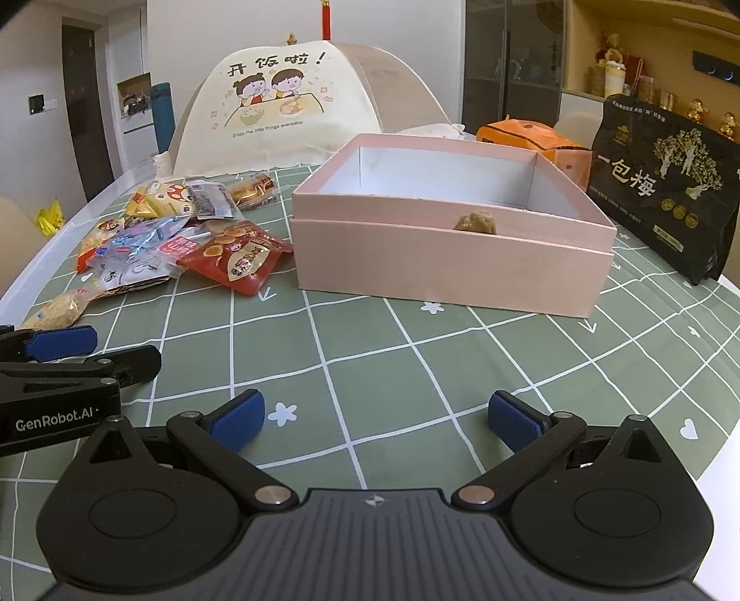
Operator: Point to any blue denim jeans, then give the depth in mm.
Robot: Not in view.
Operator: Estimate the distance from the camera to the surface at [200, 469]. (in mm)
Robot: 64 millimetres.
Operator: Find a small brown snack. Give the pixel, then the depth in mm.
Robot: [476, 222], 179 millimetres
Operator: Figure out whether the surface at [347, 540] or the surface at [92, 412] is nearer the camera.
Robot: The surface at [347, 540].
